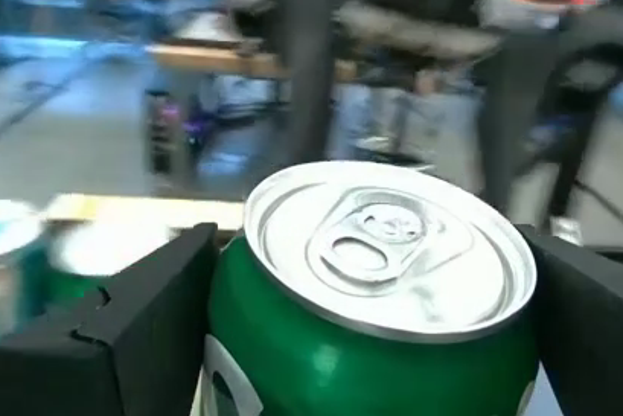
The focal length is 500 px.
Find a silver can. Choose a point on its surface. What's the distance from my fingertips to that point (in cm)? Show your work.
Where the fingertips would meet: pixel (365, 248), depth ~ 11.0 cm
Silver can: pixel (384, 247), depth ~ 9.9 cm
Forward = object depth - fingertip depth = 9.9 - 11.0 = -1.1 cm
Right of the fingertips ~ 0.3 cm
Down from the fingertips ~ -0.2 cm
Distance = sqrt(forward**2 + right**2 + down**2) = sqrt((-1.1)**2 + 0.3**2 + (-0.2)**2) = 1.2 cm
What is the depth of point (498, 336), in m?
0.087
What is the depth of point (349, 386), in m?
0.082
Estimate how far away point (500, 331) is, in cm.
8.7
